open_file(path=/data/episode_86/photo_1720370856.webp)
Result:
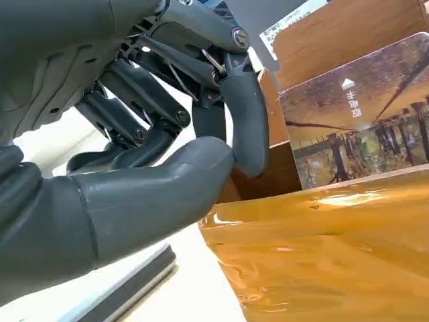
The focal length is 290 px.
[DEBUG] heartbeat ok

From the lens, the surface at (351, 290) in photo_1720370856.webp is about 9.7 cm away.
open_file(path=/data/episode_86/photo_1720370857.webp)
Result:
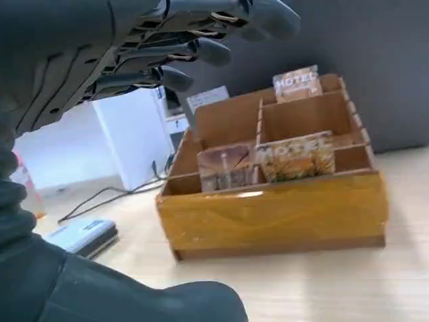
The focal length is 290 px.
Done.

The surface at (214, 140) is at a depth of 40.7 cm.
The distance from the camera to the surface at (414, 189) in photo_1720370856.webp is 7.4 cm.
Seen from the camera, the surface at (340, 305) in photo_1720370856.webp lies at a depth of 10.2 cm.
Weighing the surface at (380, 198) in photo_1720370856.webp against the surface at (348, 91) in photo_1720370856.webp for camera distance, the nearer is the surface at (380, 198) in photo_1720370856.webp.
